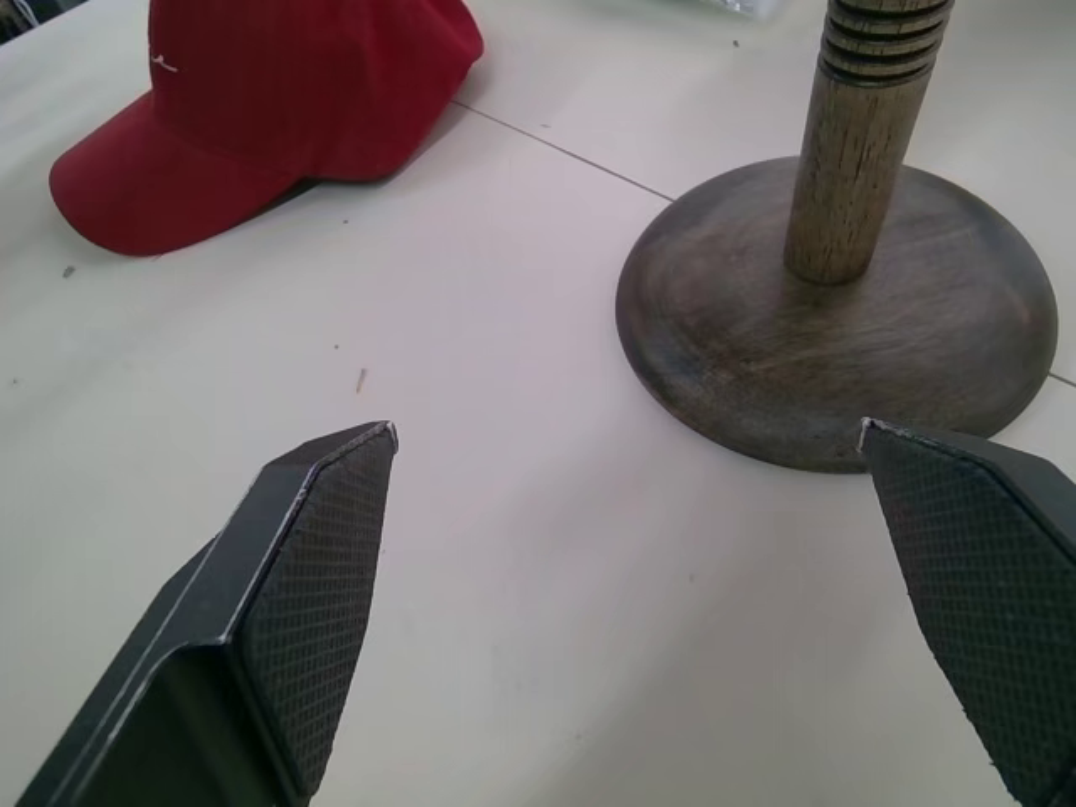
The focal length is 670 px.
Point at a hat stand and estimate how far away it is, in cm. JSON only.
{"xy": [831, 286], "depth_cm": 24.1}
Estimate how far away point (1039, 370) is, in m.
0.217
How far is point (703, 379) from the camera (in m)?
0.233
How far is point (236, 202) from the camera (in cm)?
35.6
